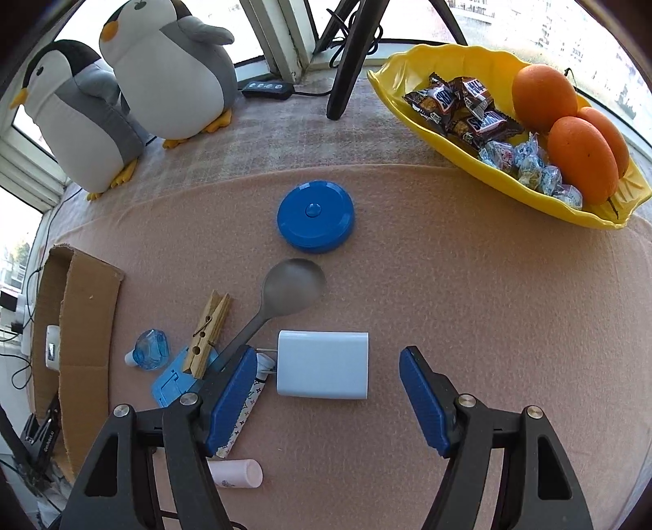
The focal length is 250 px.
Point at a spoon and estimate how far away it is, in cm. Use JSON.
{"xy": [295, 284], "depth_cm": 15.0}
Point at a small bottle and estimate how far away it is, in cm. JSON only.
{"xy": [150, 354], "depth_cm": 15.3}
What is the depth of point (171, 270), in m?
0.182
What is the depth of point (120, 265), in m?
0.202
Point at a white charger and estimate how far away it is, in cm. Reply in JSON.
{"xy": [327, 365], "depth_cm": 11.9}
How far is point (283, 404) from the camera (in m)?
0.139
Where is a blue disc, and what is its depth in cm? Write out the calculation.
Location: (316, 217)
Opposite edges: (277, 216), (354, 216)
Span in the image = 354 - 277 = 77 px
Actual span: about 5.0 cm
Depth = focal length * actual span / span in the image = 250 * 5.0 / 77 = 16.2 cm
